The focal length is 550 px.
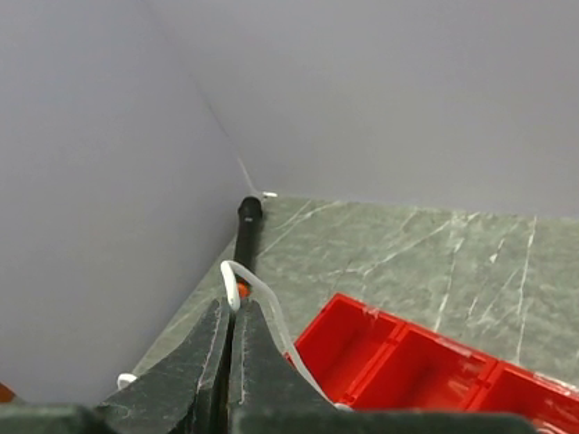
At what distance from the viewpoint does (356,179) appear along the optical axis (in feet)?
3.282

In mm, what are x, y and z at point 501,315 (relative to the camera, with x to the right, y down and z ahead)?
(278, 130, 729)

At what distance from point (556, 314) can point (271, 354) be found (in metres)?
0.693

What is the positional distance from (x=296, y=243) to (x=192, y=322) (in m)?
0.240

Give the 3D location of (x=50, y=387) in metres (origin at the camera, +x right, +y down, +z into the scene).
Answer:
(-0.395, 0.283, 0.864)

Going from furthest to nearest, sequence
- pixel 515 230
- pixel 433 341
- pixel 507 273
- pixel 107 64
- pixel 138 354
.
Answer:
1. pixel 138 354
2. pixel 107 64
3. pixel 515 230
4. pixel 507 273
5. pixel 433 341

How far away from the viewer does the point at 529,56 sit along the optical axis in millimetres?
671

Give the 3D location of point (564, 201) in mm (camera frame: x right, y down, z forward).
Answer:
(386, -21, 791)

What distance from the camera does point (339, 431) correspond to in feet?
0.106

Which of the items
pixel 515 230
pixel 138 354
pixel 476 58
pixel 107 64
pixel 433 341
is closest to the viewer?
pixel 433 341

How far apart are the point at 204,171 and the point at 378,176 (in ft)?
1.146

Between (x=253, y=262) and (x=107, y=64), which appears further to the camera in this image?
(x=253, y=262)

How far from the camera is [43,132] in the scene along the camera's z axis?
0.834 metres

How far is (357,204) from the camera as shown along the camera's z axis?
1.023 meters

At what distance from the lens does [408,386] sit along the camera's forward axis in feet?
2.275

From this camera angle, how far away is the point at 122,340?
38.07 inches

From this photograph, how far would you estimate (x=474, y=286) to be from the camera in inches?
30.69

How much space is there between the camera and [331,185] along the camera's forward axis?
1.049m

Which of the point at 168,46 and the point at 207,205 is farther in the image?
the point at 207,205

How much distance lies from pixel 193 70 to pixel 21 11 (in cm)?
31.7

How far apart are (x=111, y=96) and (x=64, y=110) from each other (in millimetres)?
92

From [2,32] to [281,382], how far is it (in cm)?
85.8

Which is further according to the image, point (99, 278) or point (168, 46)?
point (168, 46)
